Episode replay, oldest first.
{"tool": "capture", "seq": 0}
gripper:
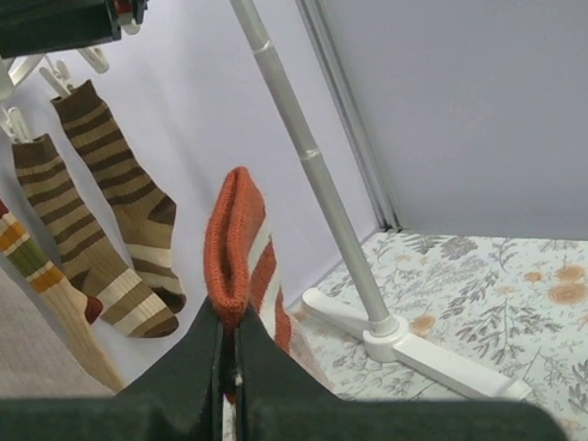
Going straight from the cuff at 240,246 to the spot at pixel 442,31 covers 716 mm.
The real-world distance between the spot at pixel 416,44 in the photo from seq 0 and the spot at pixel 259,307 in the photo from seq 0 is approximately 735 mm.
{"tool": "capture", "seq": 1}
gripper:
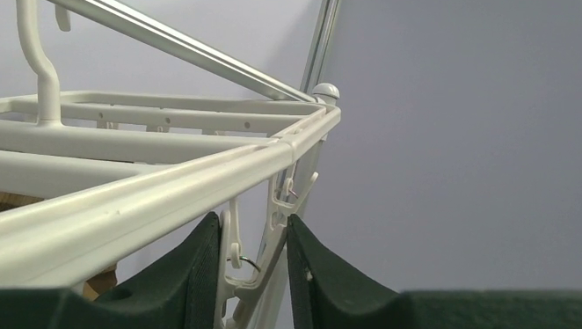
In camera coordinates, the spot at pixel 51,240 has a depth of 71 mm.
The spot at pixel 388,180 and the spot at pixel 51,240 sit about 695 mm from each other.
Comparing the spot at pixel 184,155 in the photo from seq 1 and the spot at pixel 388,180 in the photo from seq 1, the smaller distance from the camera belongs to the spot at pixel 184,155 in the photo from seq 1.
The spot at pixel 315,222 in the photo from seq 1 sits 790 mm from the camera.
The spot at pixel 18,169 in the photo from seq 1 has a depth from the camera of 128 mm.
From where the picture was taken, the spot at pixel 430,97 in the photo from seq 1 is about 700 mm away.
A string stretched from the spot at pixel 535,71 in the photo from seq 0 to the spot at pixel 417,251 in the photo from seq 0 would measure 295 mm.
